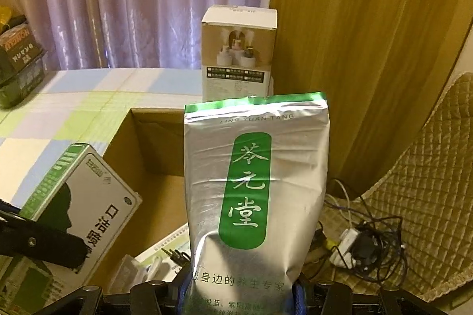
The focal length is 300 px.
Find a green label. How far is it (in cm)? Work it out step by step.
Position in the image: (255, 193)
Opposite edges: (224, 188), (269, 192)
Span in pixels = √((269 − 224)² + (192 − 188)²) = 45 px
True span ≈ 1.7 cm
Distance from the camera = focal length × true span / span in pixels = 300 × 1.7 / 45 = 11.3 cm
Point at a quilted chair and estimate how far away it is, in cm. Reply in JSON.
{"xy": [452, 178], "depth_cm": 51.7}
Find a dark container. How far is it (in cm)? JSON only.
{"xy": [12, 62], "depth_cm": 49.1}
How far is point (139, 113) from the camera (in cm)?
36.2
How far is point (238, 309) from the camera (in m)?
0.097
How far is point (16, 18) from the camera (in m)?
1.061
